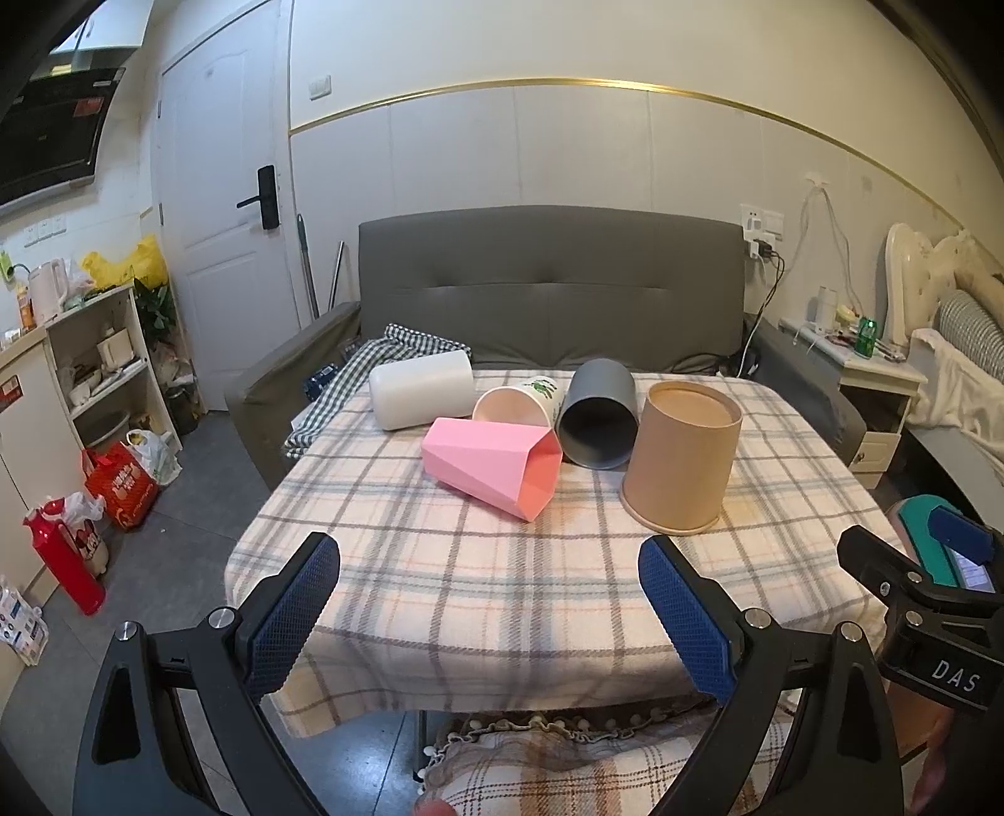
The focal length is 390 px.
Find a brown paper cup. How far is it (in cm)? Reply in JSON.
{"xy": [674, 483], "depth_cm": 23.6}
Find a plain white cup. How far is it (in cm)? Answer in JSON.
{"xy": [534, 400], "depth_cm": 30.2}
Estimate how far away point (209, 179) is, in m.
1.024
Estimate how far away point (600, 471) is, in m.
0.320
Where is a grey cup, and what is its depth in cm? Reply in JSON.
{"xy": [597, 423], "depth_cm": 36.0}
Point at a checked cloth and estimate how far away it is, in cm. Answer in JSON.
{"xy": [458, 604], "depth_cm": 21.4}
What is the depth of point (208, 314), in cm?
135.7
